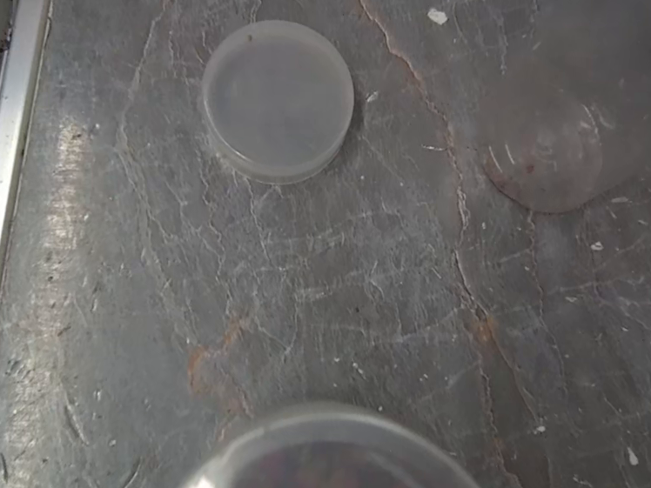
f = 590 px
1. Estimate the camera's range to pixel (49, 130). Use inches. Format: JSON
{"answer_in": 8.3}
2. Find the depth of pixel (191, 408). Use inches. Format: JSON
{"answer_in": 7.7}
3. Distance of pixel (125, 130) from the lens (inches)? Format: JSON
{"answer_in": 8.4}
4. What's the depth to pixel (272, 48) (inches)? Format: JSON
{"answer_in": 8.4}
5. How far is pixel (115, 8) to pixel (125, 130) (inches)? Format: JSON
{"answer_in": 1.9}
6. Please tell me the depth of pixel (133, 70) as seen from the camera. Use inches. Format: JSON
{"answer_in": 8.6}
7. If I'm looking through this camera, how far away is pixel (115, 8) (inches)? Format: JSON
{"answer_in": 8.8}
